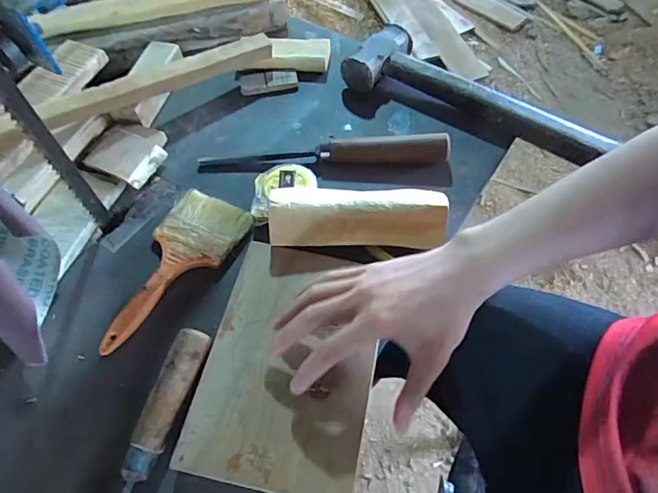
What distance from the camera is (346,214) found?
0.443 m

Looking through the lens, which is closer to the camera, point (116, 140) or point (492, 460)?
point (492, 460)

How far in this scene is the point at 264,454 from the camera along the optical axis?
0.365 metres

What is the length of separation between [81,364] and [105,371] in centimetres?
2.5

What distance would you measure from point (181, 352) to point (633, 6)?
2.297 m

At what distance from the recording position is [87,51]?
59.3 cm

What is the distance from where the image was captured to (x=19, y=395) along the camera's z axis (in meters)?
0.419

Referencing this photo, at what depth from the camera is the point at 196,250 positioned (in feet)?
1.553

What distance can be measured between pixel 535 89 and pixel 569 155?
1.444 meters

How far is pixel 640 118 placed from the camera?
162.0 cm

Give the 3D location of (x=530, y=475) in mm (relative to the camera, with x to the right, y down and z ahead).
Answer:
(183, 207, 421)

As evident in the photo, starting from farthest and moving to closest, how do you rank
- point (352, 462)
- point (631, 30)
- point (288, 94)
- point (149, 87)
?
1. point (631, 30)
2. point (288, 94)
3. point (149, 87)
4. point (352, 462)

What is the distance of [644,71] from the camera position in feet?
5.429

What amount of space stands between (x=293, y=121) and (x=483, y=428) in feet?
1.356

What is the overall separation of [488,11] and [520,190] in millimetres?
995

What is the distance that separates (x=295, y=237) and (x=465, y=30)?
1785mm

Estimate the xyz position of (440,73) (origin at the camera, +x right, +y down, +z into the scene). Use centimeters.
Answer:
(14.3, -22.2, 57.1)

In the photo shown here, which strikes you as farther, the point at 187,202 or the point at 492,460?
the point at 187,202

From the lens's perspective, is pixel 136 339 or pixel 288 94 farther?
pixel 288 94

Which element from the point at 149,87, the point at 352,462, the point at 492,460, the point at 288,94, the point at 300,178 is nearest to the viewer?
the point at 352,462

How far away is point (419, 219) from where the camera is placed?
0.443 meters

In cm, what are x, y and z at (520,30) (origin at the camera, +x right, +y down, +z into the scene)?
(82.1, -92.5, 190.1)

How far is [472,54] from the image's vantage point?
1.792 m
